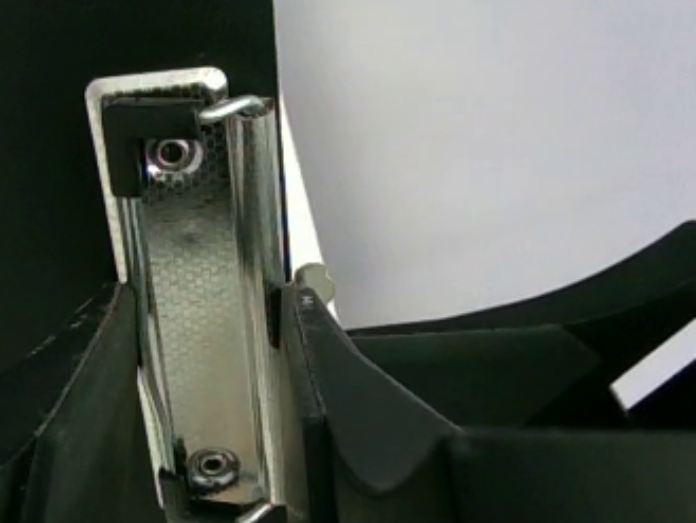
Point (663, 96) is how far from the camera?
613 millimetres
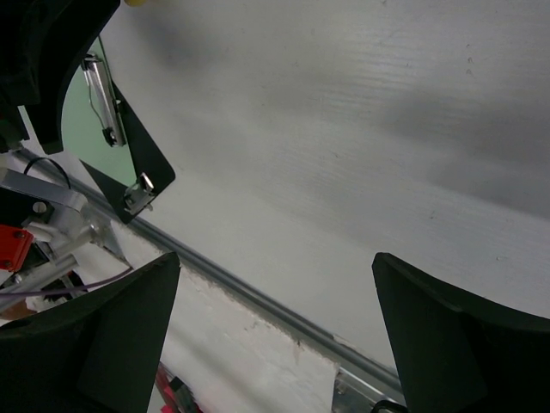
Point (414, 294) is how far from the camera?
104 millimetres
